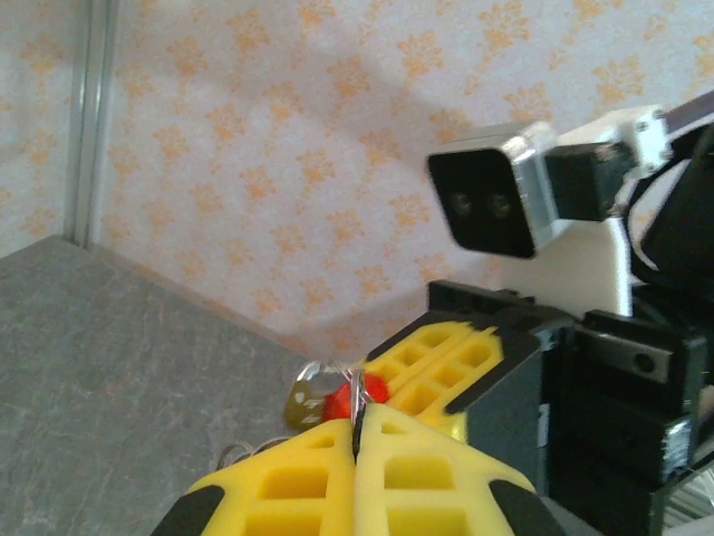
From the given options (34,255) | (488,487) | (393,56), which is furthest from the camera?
(34,255)

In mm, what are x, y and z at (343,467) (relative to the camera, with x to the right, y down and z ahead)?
(-1, 31, 69)

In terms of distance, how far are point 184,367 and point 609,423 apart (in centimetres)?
56.4

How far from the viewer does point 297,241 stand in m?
0.674

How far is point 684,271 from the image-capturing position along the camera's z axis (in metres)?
0.179

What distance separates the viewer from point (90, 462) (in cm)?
45.7

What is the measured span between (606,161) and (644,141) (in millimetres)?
22

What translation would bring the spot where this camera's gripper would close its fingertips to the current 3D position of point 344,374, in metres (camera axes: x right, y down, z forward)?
(-0.003, -0.004, 0.034)

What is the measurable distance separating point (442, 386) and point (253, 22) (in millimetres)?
563

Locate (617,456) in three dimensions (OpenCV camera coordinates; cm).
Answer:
(8.4, 5.9, 13.8)

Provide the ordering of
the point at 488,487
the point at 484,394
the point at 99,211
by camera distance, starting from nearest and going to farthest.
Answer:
the point at 488,487 < the point at 484,394 < the point at 99,211

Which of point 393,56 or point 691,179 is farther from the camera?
point 393,56

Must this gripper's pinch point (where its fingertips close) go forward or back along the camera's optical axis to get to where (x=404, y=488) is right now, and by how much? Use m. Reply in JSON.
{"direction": "back", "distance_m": 0.020}

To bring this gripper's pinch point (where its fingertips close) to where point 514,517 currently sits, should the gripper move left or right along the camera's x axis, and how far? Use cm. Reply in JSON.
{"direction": "right", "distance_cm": 1.9}

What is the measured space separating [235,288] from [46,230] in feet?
1.014

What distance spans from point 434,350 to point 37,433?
0.497 metres

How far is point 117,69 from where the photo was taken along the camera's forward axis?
61.6 cm

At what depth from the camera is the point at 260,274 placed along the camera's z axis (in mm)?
714

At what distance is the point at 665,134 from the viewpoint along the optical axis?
0.143 metres

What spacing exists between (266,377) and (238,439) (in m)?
0.112

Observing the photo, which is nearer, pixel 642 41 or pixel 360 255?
pixel 642 41

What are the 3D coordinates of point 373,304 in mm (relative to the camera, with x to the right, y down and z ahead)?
(34, 55, 690)

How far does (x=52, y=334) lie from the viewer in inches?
22.13

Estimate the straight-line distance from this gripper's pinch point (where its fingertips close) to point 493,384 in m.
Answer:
0.050

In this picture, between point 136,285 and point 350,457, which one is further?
point 136,285

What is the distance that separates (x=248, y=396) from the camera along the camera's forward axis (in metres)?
0.602

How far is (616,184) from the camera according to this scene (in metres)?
0.133
